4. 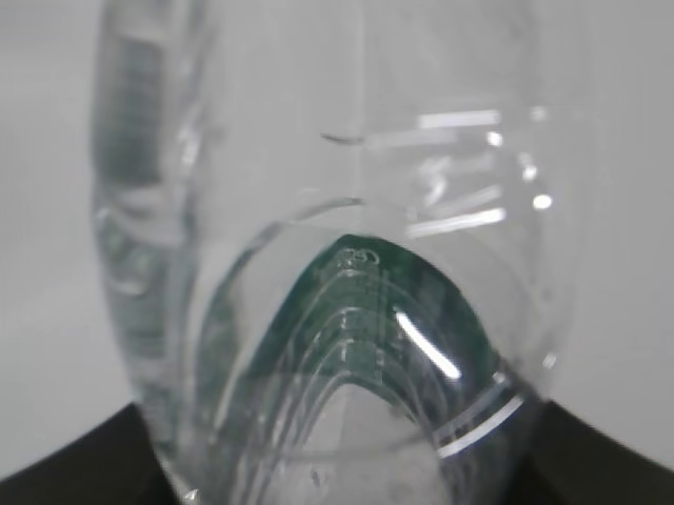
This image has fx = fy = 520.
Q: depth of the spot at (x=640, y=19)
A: 35.8 centimetres.
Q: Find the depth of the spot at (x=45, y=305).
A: 25.5 centimetres.
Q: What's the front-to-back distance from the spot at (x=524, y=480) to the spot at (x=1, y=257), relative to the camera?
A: 15.6 centimetres.
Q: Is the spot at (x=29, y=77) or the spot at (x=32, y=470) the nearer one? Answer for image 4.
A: The spot at (x=32, y=470).
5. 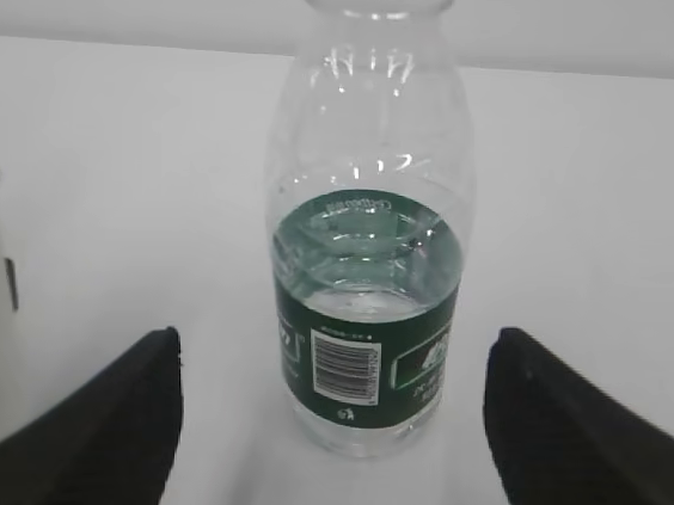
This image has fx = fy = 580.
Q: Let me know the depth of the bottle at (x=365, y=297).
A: 16.3 centimetres.
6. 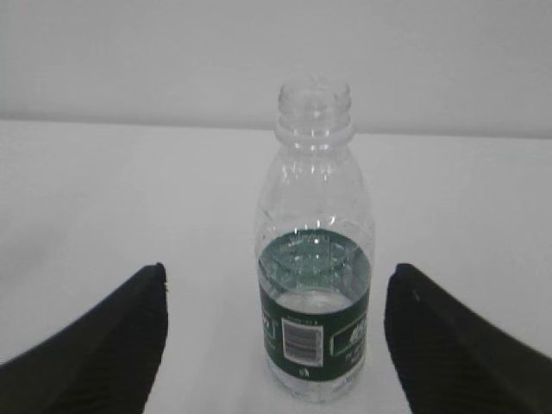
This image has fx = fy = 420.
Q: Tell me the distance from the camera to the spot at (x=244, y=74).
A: 50.8 centimetres.
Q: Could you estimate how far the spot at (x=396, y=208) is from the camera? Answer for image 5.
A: 16.7 centimetres.
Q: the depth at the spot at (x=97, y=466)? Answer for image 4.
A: 6.6 centimetres.
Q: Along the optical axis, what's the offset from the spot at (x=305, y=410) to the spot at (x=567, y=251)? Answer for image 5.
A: 9.5 centimetres.
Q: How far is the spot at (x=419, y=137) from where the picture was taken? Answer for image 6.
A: 50.3 centimetres.
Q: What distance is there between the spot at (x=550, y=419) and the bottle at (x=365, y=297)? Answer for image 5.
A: 7.7 centimetres.
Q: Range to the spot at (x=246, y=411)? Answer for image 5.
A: 23.4 centimetres.
